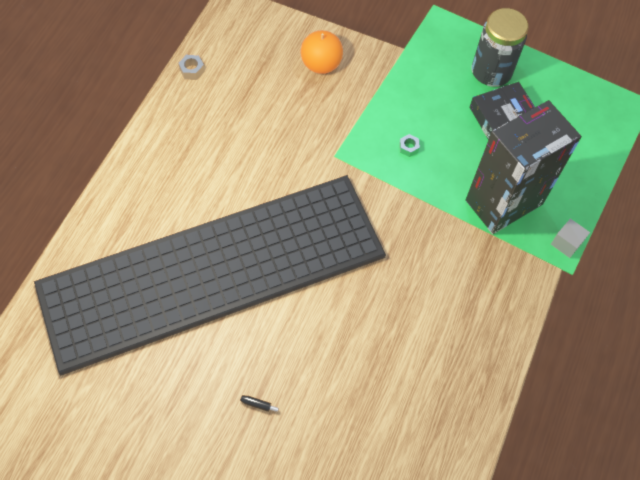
- Let me know the depth of the box @ (x=521, y=165). Reply in plain English.
- 929 mm or so.
- Please give distance of the block @ (x=570, y=238) from the box @ (x=521, y=165). Reply in plain English.
- Straight line: 171 mm.
- Tell me the distance between the camera and the keyboard @ (x=204, y=273). Reply in plain English.
- About 1028 mm from the camera.
- How far is the block @ (x=570, y=238) from where the picture was taken? Reply in plain English.
- The depth is 1045 mm.
- For this image, determine the depth of the spot at pixel (x=273, y=384). Reply in plain English.
- About 984 mm from the camera.
- camera to the spot at pixel (x=35, y=171) longer than camera to the plug @ (x=258, y=403)?
- Yes.
- From where this photo was taken, how far away is the spot at pixel (x=109, y=260)? Reply in plain English.
- Approximately 1033 mm.
